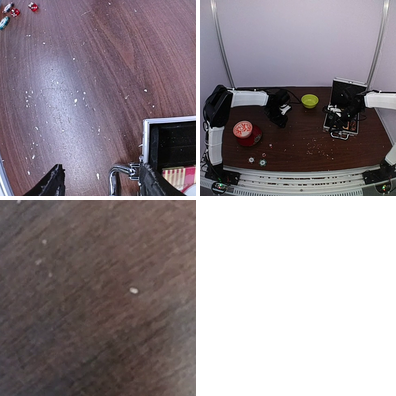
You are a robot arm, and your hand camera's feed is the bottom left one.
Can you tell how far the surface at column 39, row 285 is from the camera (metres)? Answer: 0.09 m
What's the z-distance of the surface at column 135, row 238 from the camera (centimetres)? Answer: 9 cm
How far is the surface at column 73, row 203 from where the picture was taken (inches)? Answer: 4 in
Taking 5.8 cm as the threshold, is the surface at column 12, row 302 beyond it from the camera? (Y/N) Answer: Y
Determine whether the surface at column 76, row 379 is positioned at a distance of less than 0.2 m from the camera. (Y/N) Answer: Y
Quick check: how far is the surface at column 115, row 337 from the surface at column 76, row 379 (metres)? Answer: 0.02 m
